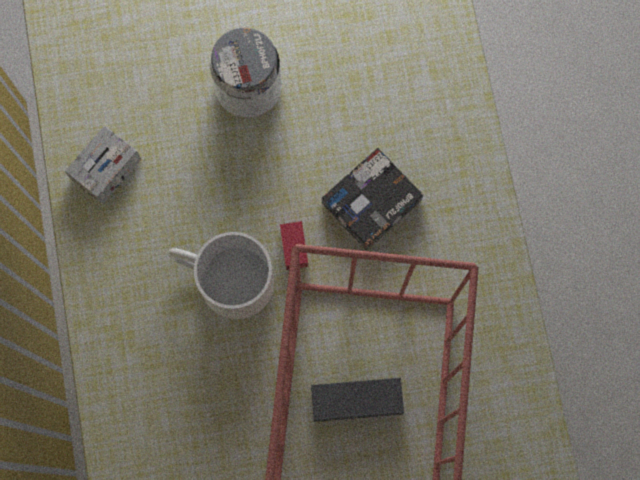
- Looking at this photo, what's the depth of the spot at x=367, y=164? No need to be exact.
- Approx. 4 feet.
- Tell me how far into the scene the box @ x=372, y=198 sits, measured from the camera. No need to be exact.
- Approx. 4 feet.
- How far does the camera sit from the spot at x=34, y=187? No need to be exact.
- Approx. 7 feet.
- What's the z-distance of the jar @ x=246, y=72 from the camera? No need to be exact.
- Approx. 4 feet.
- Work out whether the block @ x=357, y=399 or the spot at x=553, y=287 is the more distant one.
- The spot at x=553, y=287.
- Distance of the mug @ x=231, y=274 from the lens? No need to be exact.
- Approx. 4 feet.
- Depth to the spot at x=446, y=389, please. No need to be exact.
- Approx. 4 feet.
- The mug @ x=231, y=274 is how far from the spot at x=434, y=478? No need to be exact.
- Approx. 1 foot.
